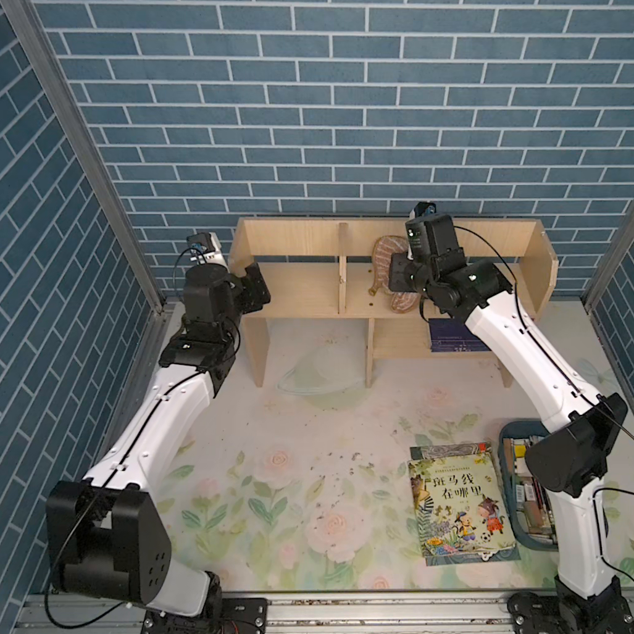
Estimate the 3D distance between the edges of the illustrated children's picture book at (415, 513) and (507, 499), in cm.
17.8
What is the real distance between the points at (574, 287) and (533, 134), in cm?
49.2
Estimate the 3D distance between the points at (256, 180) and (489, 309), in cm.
65.2
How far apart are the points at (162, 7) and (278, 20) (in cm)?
19.2
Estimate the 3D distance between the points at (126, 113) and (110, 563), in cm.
82.9
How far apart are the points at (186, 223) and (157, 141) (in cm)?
19.3
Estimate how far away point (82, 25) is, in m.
0.778
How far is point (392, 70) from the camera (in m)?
0.829
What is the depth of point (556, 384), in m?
0.541
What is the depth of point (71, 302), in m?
0.883
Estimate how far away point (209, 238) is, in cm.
69.7
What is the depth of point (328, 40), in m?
0.789
